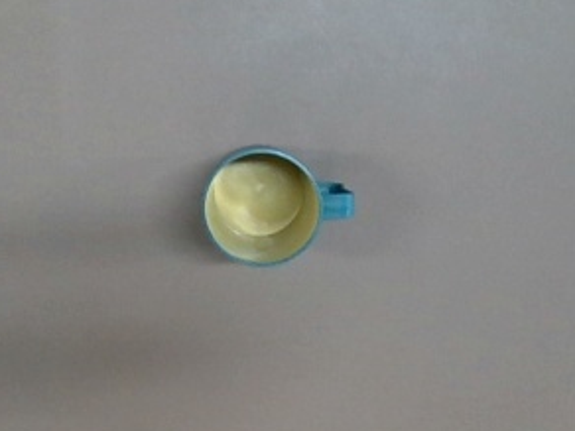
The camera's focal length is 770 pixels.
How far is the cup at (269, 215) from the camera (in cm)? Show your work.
Actual size ≈ 8.8 cm
Edges: (242, 263), (300, 164)
Size in pixels = √((300 − 242)² + (263 − 164)²) = 115 px
Depth = focal length × actual size / size in pixels = 770 × 8.8 / 115 = 58.9 cm
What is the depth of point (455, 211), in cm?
61.3
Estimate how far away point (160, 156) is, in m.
0.608
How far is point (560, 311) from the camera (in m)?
0.630
